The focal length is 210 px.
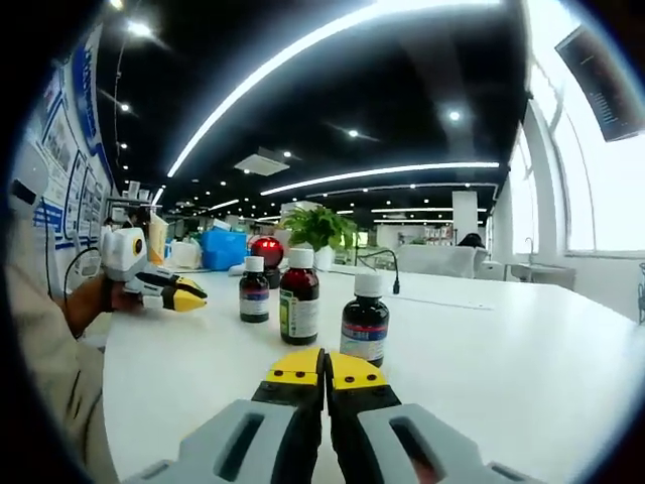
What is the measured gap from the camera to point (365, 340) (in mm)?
180

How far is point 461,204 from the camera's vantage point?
15.003 ft

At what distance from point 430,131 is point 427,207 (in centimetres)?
248.5

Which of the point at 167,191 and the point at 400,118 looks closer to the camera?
the point at 400,118

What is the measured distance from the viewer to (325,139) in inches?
135.66

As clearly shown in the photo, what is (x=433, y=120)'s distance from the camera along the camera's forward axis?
8.143 feet

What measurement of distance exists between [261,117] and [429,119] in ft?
8.506

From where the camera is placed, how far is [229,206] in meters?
5.450

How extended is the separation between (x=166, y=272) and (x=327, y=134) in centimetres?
363.2

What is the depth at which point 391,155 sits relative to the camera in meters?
3.744

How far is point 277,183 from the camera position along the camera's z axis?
5.228m

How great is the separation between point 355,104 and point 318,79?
0.669 meters

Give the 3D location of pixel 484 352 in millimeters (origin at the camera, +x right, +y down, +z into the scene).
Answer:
(191, 131, 192)

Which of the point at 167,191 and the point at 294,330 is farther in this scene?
the point at 167,191

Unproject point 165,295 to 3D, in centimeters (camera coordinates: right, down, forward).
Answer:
(-22.7, 6.6, 22.1)

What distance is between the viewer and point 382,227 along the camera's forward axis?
203.73 inches

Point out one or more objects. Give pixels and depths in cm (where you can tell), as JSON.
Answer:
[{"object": "scanner", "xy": [267, 252]}, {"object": "smaller bottle", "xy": [254, 289], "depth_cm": 29.0}, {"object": "green-labelled bottle", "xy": [298, 295], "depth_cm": 23.3}, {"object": "plant", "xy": [317, 227], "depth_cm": 97.0}]

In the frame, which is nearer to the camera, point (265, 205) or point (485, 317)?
point (485, 317)
